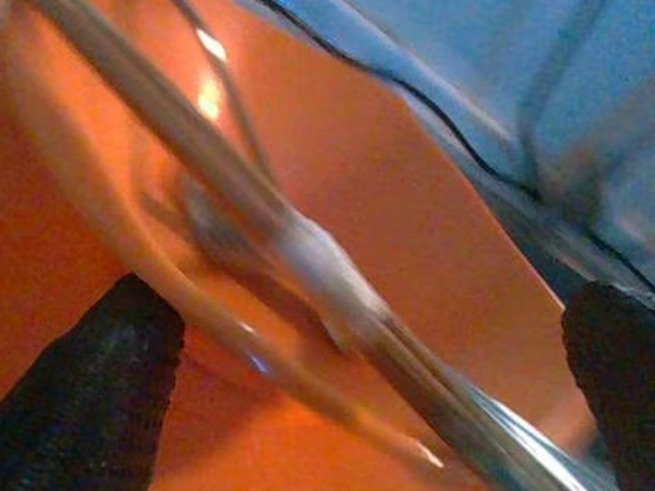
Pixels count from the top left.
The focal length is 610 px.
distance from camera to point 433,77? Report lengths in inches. 19.9 in
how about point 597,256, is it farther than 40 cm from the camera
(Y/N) Y
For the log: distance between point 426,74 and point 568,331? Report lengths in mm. 432 mm
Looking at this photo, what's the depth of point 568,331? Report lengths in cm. 10.1 cm
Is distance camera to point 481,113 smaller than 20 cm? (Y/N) N
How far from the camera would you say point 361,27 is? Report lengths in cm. 47.0 cm
